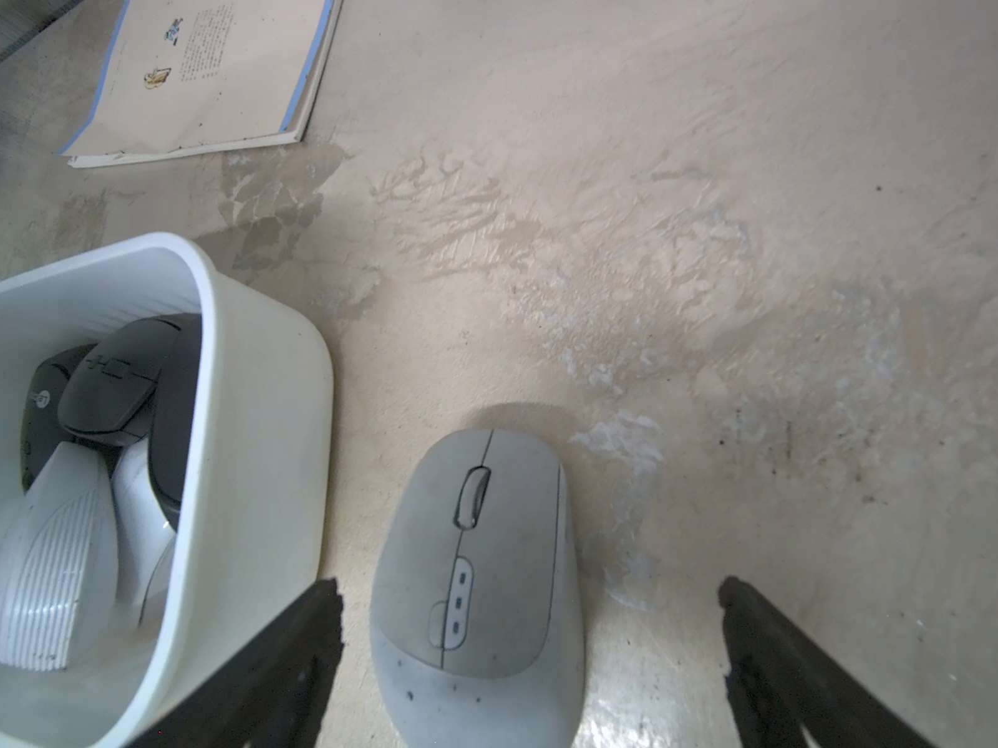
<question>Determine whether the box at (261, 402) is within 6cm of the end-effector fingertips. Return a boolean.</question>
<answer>False</answer>
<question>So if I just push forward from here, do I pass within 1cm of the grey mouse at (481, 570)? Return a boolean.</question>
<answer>False</answer>
